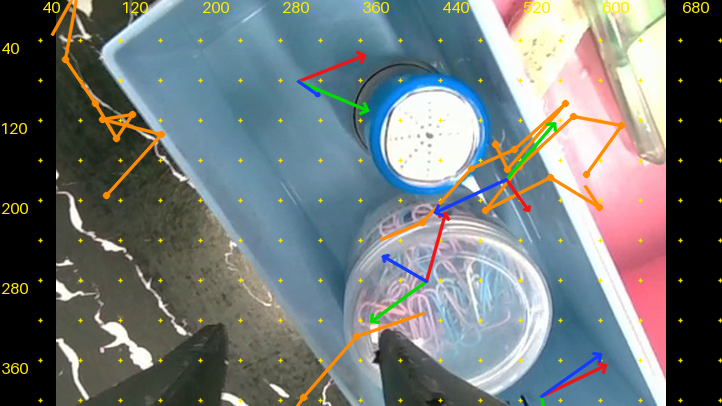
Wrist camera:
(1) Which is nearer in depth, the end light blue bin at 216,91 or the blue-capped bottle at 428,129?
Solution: The blue-capped bottle.
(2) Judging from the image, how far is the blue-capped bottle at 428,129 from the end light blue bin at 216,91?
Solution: 0.082 m.
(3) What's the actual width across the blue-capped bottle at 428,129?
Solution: 0.028 m.
